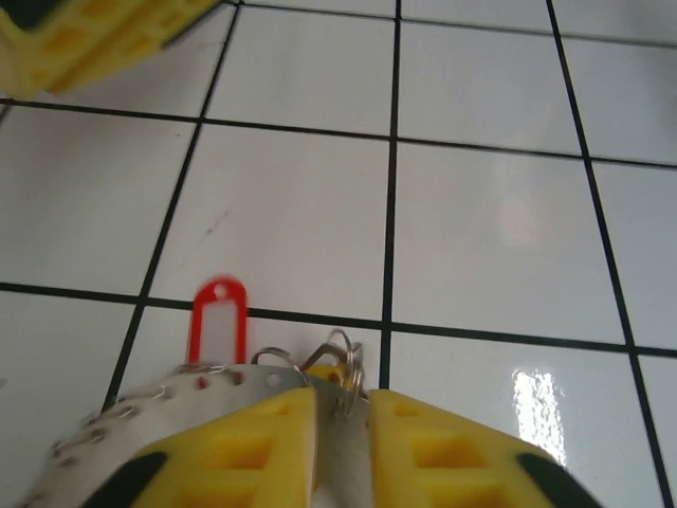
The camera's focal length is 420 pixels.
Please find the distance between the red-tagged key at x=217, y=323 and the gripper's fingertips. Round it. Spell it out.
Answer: Nine centimetres.
